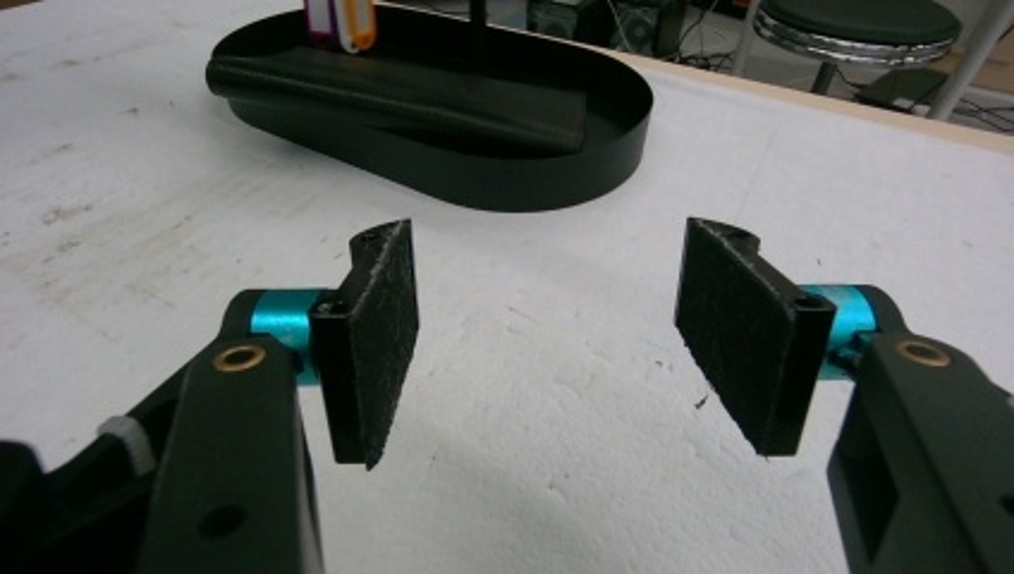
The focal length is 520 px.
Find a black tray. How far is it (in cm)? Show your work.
Position in the image: (484, 161)
Edges: (212, 58), (640, 151)
Apparent span = √((640 - 212)² + (151 - 58)²) = 438 px
Physical span ≈ 22.0 cm
Depth = focal length · physical span / apparent span = 520 · 22.0 / 438 = 26.1 cm
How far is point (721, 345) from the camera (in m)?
0.10
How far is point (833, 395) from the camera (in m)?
0.18
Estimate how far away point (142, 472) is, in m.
0.07
